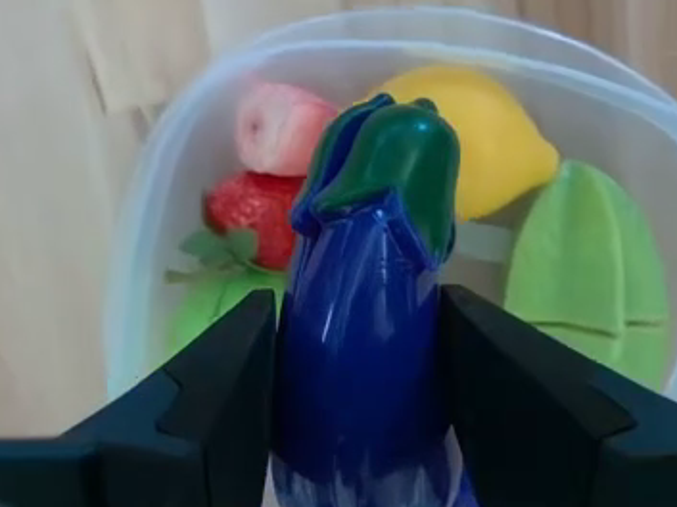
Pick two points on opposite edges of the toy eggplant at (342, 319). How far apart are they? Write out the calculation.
True size ≈ 2.3 cm
Edge pixels: (282, 319), (434, 319)
Apparent size = 434 − 282 = 152 px
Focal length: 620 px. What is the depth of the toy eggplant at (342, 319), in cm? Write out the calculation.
Depth = focal length × true size ÷ apparent size = 620 × 2.3 ÷ 152 = 9.4 cm
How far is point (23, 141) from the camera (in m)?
0.21
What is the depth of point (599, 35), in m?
0.20
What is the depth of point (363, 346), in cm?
9.0
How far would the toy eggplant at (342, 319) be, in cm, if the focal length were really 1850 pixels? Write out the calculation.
Depth = focal length × true size ÷ apparent size = 1850 × 2.3 ÷ 152 = 28.0 cm
